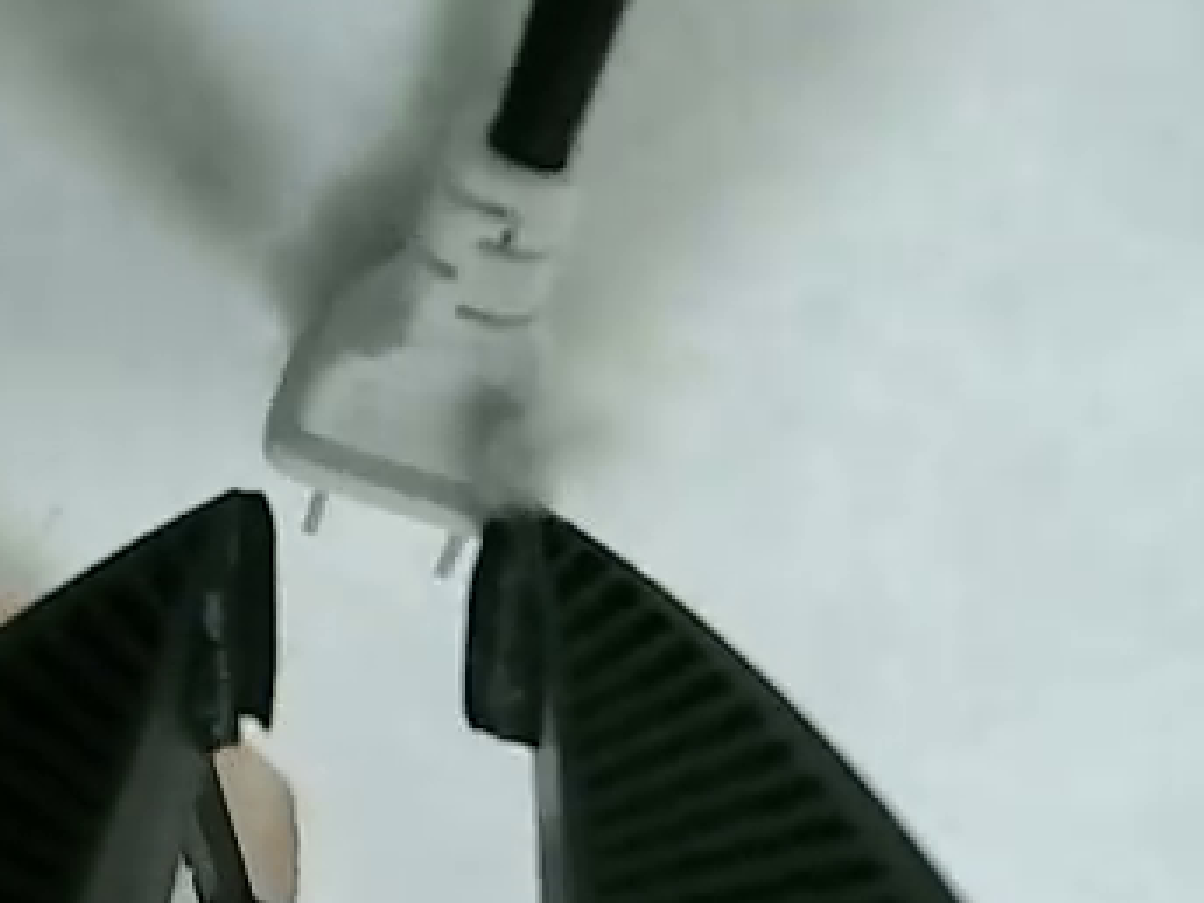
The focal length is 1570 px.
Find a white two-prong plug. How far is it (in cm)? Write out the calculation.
Pixel: (400, 414)
Opposite edges: (326, 312), (537, 384)
Apparent size = sqrt((537 - 326)^2 + (384 - 312)^2) = 223 px
Actual size ≈ 1.7 cm
Distance = focal length * actual size / apparent size = 1570 * 1.7 / 223 = 12.0 cm
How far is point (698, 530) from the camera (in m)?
0.126
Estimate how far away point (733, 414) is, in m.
0.115
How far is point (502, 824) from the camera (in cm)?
17.3
